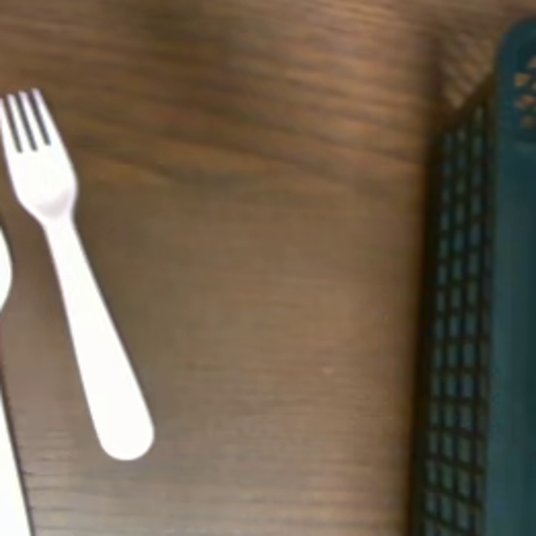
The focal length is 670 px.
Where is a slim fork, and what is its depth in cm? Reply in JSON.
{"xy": [42, 171], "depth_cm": 28.6}
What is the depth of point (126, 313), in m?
0.29
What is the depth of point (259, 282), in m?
0.30
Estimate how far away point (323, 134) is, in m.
0.32
